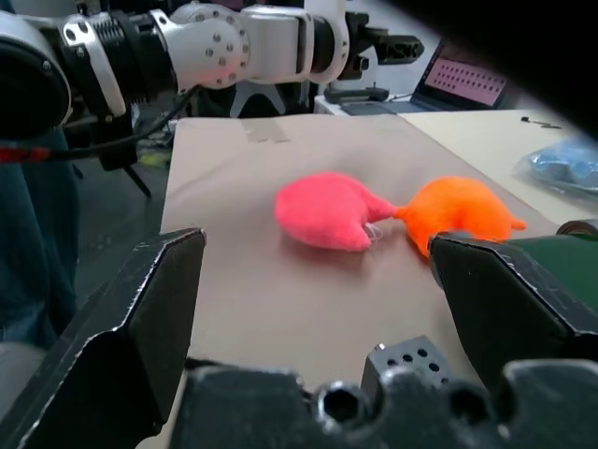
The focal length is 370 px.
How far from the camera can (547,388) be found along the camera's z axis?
0.049 m

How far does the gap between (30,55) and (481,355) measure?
0.257 m

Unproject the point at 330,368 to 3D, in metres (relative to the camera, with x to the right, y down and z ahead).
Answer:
(0.022, 0.088, 0.225)

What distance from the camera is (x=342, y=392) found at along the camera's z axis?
0.052 metres

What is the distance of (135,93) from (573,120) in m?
0.767

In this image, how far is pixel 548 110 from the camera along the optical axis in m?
0.730

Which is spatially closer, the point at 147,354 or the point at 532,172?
the point at 147,354

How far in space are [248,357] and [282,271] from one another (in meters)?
0.088

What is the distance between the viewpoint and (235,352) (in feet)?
0.768

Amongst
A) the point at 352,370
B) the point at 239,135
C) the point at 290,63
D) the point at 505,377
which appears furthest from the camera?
the point at 239,135

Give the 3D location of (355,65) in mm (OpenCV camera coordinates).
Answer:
(59, -152, 351)

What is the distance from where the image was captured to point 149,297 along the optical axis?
0.207ft

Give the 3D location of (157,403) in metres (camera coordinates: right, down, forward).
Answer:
(-0.024, 0.032, 0.064)

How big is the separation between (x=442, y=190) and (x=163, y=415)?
1.047ft

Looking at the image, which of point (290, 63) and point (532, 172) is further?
point (532, 172)

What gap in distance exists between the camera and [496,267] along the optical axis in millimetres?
74

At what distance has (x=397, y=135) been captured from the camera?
603 mm

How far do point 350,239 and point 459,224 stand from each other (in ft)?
0.330

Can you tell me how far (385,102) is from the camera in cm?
106.3

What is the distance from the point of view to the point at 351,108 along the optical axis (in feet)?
3.243

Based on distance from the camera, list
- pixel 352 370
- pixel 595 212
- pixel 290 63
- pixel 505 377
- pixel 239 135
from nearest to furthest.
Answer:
pixel 505 377
pixel 352 370
pixel 290 63
pixel 595 212
pixel 239 135

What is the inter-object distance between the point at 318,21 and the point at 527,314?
0.305 metres

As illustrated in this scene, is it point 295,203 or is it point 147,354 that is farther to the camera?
point 295,203
